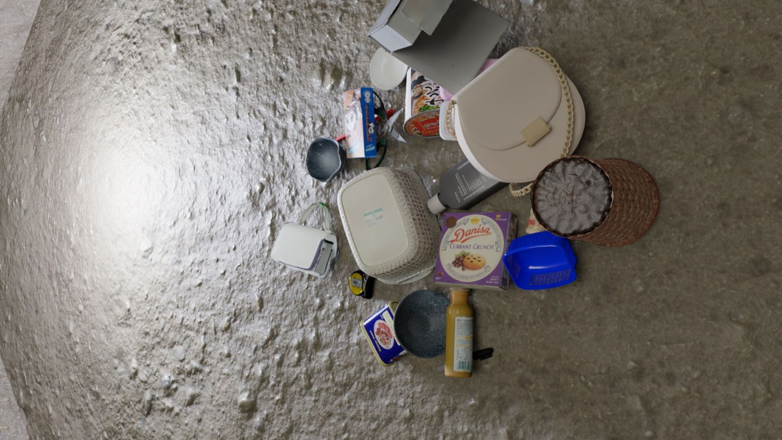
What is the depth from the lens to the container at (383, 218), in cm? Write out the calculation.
Edges: (390, 167), (390, 284)
Actual size across the view ≈ 24.4 cm
Apparent size = 284 − 167 = 117 px
Focal length ≈ 560 px
Depth = focal length × actual size ÷ apparent size = 560 × 24.4 ÷ 117 = 116.8 cm
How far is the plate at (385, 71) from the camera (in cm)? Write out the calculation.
Edges: (371, 59), (402, 81)
Actual size across the view ≈ 8.6 cm
Apparent size = √((402 − 371)² + (81 − 59)²) = 38 px
Depth = focal length × actual size ÷ apparent size = 560 × 8.6 ÷ 38 = 126.7 cm
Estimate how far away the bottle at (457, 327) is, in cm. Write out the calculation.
Edges: (460, 288), (458, 377)
Actual size across the view ≈ 17.5 cm
Apparent size = √((460 − 458)² + (377 − 288)²) = 89 px
Depth = focal length × actual size ÷ apparent size = 560 × 17.5 ÷ 89 = 110.1 cm
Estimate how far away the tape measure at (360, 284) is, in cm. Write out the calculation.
Edges: (361, 270), (361, 297)
Actual size across the view ≈ 6.0 cm
Apparent size = 297 − 270 = 27 px
Depth = focal length × actual size ÷ apparent size = 560 × 6.0 ÷ 27 = 124.4 cm
